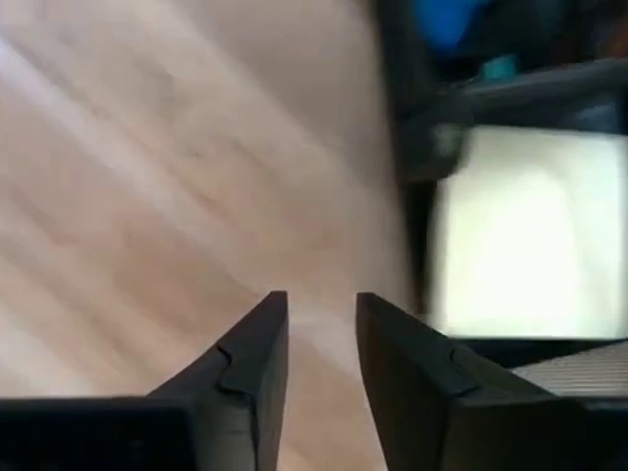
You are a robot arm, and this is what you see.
The real-world distance between point 309,41 and point 274,47 is approximately 1.3 cm.
From where the picture was taken, point 274,47 is about 15.4 cm away.
From the lens, point 550,134 is about 16.2 cm away.
In this image, point 200,244 is behind point 196,381 by roughly 9.3 cm.
Measured from the camera, point 418,452 is 7.2 cm away.
The segment joining point 196,381 and point 418,452 has a length of 3.9 cm.
